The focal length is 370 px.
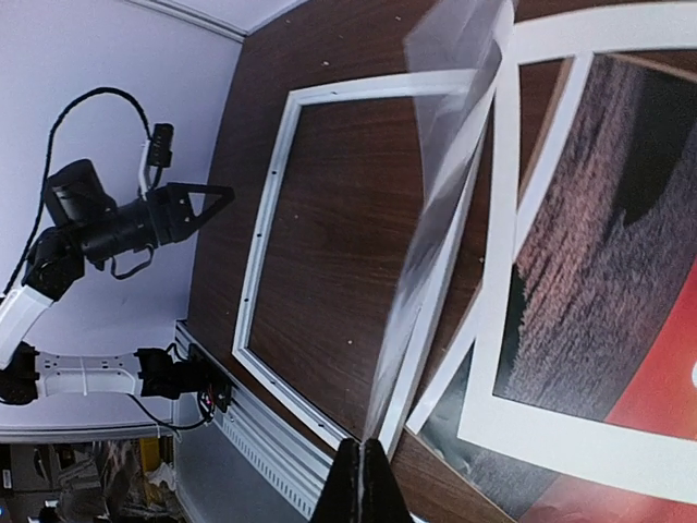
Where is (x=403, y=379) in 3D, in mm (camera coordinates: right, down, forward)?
(48, 117, 344)

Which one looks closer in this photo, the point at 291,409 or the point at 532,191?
the point at 532,191

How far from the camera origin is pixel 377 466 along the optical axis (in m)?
0.075

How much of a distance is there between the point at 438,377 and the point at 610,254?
18.9cm

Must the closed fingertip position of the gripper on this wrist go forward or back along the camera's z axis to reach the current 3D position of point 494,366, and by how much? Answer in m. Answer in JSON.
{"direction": "forward", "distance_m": 0.198}

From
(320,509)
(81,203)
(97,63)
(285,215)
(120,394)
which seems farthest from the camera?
(120,394)

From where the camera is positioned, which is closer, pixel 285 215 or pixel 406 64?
pixel 406 64

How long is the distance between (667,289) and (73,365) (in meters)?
0.752

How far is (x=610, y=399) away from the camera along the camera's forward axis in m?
0.217

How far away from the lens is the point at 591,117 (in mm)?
244

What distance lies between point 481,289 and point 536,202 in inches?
3.49

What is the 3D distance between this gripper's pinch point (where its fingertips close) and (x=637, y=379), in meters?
0.237

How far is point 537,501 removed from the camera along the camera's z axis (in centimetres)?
24.1

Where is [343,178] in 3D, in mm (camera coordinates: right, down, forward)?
(-13, -100, 447)

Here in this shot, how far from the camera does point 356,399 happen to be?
40.0 cm

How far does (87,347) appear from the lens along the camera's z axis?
2.201ft

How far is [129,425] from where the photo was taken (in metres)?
0.745

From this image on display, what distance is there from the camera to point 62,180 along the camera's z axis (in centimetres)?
31.4

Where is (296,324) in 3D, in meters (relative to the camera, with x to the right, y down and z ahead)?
(-0.076, 0.086, 0.486)

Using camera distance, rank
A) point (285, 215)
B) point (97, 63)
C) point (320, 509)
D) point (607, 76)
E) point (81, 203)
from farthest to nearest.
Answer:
point (97, 63)
point (285, 215)
point (81, 203)
point (607, 76)
point (320, 509)

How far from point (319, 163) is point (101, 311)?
0.608 metres

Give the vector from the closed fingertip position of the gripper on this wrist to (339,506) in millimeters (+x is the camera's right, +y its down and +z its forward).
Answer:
(-5, -6, -31)

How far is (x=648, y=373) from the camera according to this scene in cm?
20.0

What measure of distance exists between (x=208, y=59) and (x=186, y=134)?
0.644 ft

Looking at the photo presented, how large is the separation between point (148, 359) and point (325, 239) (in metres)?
0.411

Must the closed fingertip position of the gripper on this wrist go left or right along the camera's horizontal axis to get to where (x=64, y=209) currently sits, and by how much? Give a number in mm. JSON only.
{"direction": "left", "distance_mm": 329}

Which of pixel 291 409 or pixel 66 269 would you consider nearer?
pixel 66 269
